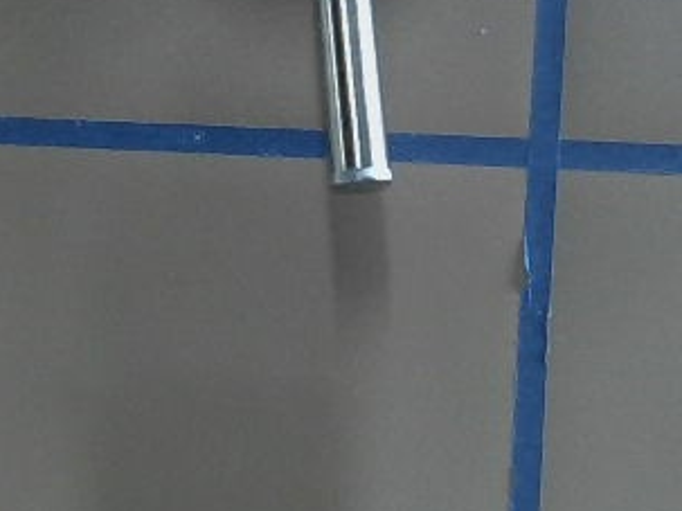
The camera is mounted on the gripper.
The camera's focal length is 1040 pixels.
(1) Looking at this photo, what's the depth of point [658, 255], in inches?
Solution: 14 in.
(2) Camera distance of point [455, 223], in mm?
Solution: Roughly 352 mm.
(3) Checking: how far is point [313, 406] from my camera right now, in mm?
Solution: Roughly 355 mm.
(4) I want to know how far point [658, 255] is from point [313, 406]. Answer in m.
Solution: About 0.13 m.
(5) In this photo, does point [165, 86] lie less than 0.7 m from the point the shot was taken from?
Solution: Yes
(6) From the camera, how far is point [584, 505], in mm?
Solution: Looks like 348 mm.
